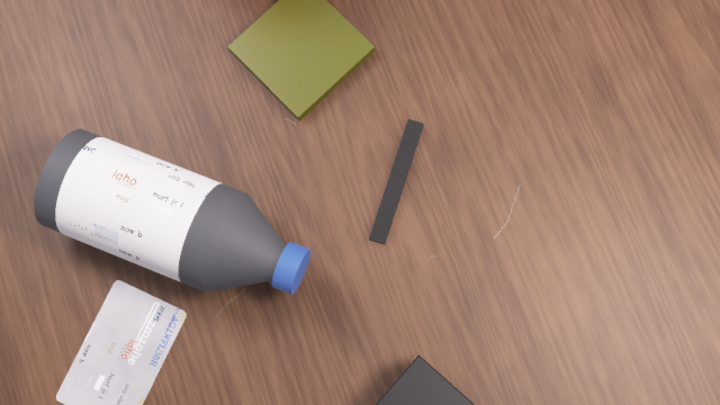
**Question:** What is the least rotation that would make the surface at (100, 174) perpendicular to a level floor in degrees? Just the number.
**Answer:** 78

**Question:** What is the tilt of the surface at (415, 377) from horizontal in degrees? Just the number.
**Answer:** 0

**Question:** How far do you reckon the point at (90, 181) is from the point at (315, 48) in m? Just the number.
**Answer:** 0.18

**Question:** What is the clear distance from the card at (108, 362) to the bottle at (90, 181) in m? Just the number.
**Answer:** 0.02

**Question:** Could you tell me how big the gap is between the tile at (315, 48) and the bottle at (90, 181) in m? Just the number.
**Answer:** 0.07

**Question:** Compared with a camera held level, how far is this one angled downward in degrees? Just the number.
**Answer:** 77

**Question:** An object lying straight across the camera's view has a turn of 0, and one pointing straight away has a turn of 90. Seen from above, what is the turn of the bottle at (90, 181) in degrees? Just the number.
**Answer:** 22

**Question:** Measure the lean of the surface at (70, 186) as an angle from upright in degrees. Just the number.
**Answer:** 79

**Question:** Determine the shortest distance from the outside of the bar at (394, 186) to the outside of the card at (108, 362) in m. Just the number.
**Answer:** 0.13

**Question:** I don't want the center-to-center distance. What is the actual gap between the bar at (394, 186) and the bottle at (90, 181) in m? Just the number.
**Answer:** 0.04

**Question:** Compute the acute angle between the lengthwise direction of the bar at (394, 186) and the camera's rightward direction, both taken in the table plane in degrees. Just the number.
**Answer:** 72

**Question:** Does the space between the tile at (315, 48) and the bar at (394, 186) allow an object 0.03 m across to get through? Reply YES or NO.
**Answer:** YES

